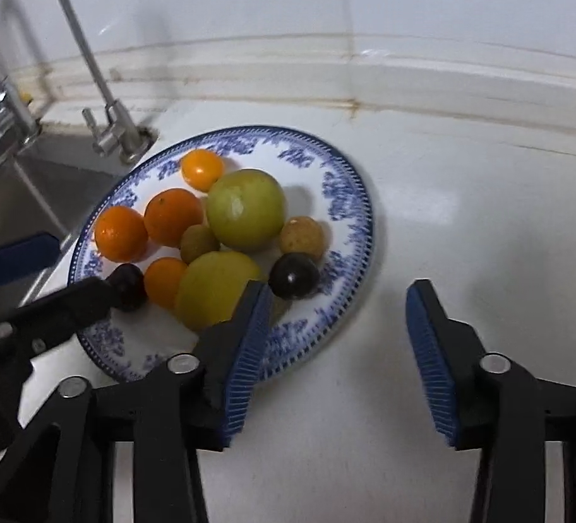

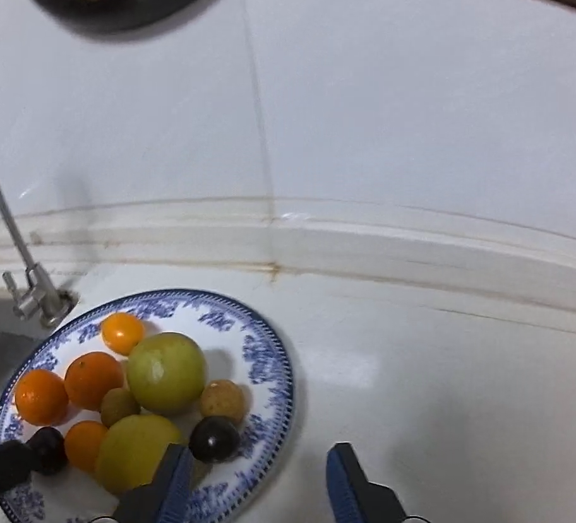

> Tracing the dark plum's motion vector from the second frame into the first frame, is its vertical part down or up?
up
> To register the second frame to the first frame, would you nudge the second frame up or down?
up
